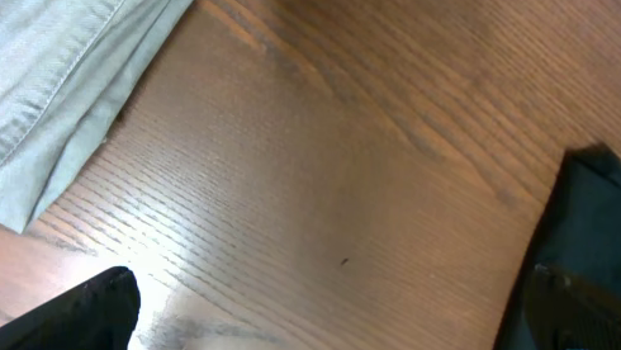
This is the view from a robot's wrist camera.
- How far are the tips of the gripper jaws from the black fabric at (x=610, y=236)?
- 376mm.
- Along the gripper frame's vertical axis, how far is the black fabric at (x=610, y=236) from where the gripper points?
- 168mm down.
